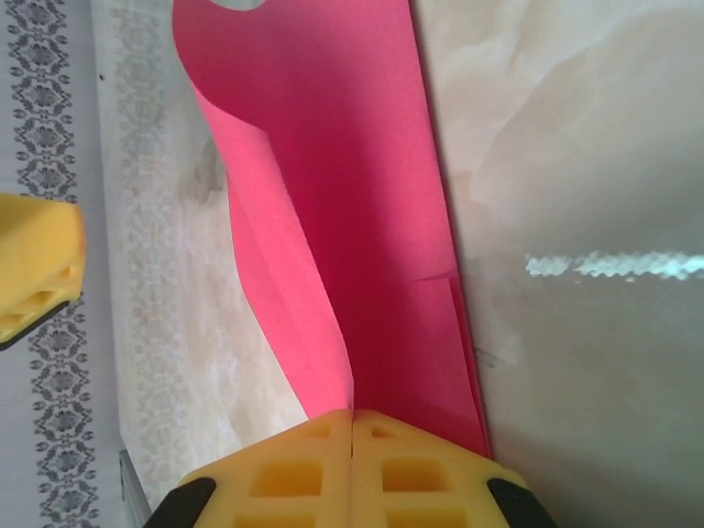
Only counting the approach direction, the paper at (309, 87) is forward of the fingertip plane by 3.9 centimeters.
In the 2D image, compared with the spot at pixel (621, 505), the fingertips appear higher.
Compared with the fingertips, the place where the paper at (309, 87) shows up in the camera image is higher.
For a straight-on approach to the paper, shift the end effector 1.0 centimeters left and 6.7 centimeters up.
